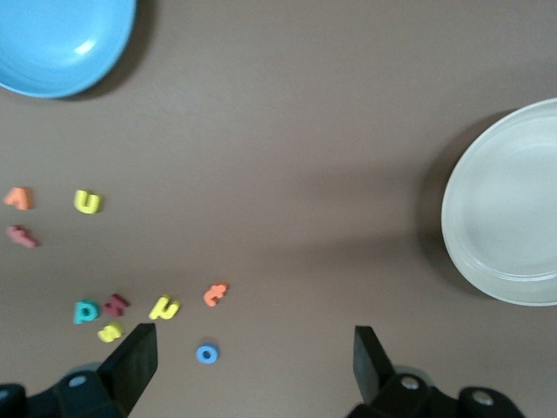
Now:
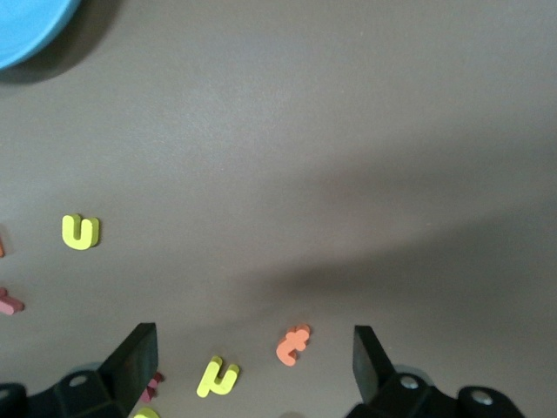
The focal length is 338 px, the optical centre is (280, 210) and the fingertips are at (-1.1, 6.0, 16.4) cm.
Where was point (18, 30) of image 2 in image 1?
[78, 72]
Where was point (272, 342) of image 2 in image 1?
[202, 290]
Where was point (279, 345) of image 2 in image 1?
[206, 292]
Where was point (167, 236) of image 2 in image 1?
[147, 213]
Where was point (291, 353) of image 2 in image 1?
[212, 299]
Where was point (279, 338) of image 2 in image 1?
[207, 288]
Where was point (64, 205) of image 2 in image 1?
[80, 182]
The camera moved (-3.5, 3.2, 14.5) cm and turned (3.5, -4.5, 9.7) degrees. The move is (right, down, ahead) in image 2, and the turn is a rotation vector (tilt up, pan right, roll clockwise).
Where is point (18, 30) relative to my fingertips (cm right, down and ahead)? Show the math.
Same point in image 1: (78, 72)
Lens distortion: small
Corrected for the turn = (78, 72) rotated by (-3.5, 4.5, -9.7) degrees = (99, 132)
Parallax in y = 132 − 30 = 102 px
Pixels from centre = 132 − 210 = -78 px
Depth = (focal length × move down − pixels from centre × move ahead) / parallax = (338 × 3.2 − (-78) × 14.5) / 102 = (1081.6 − (-1131)) / 102 = 2212.6 / 102 = 21.7 cm
Right of the camera ≈ -17.0 cm
Down from the camera ≈ -11.7 cm
From the fingertips = (right, down, depth) − fingertips = (-17.0, -11.7, 21.7) − (-1.1, 6.0, 16.4) = (-15.9, -17.7, 5.3) cm
Between the fingers? no
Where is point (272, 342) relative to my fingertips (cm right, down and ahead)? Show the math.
Same point in image 1: (202, 290)
Lens distortion: small
Corrected for the turn = (202, 290) rotated by (-3.5, 4.5, -9.7) degrees = (245, 321)
Parallax in x = 245 − 272 = -27 px
Pixels from centre = 245 − 280 = -35 px
Depth = (focal length × move right − pixels from centre × move ahead) / parallax = (338 × (-3.5) − (-35) × 14.5) / (-27) = (-1183 − (-507.5)) / (-27) = -675.5 / (-27) = 25.0 cm
Right of the camera = (x − centre x) × depth / focal length = (272 − 280) × 25.0 / 338 = -0.6 cm
Down from the camera = (y − centre y) × depth / focal length = (342 − 210) × 25.0 / 338 = 9.8 cm
From the fingertips = (right, down, depth) − fingertips = (-0.6, 9.8, 25.0) − (-1.1, 6.0, 16.4) = (0.5, 3.8, 8.6) cm
Between the fingers? no
